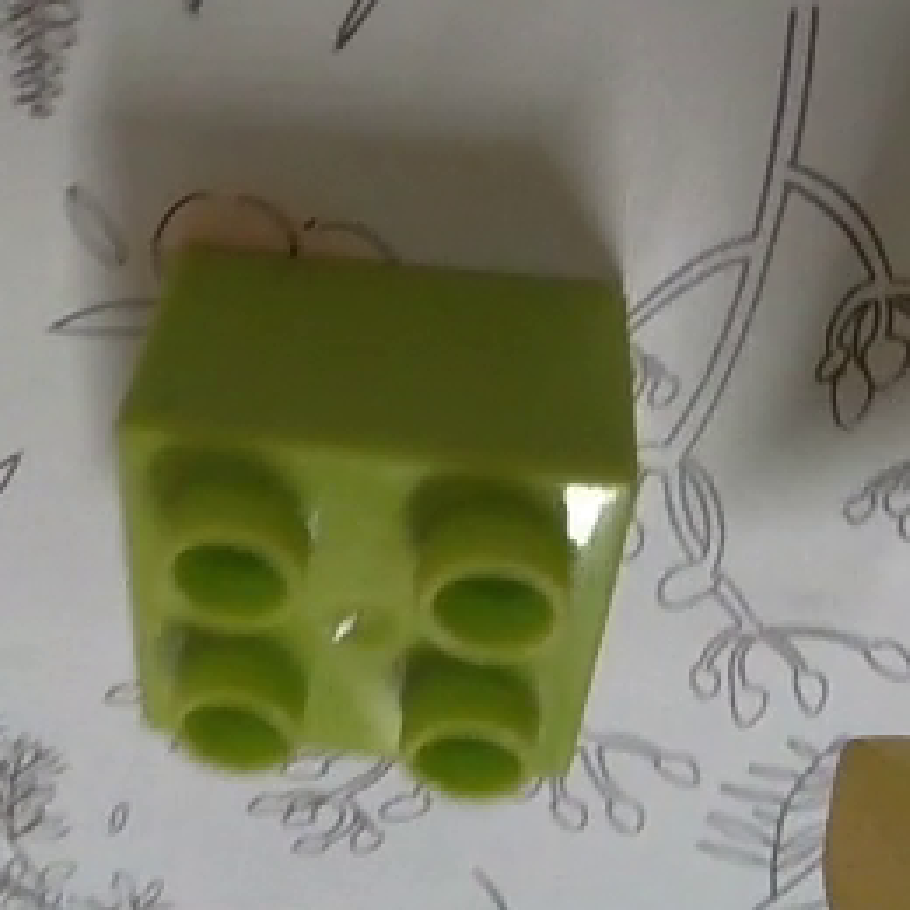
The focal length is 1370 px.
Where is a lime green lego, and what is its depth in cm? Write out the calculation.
Pixel: (379, 463)
Edges: (123, 503), (622, 548)
Size in pixels = √((622 - 123)² + (548 - 503)²) = 501 px
Real size ≈ 3.1 cm
Distance from the camera = focal length × real size / size in pixels = 1370 × 3.1 / 501 = 8.5 cm
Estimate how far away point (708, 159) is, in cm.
8.8
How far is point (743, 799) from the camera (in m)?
0.129
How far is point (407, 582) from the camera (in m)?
0.085
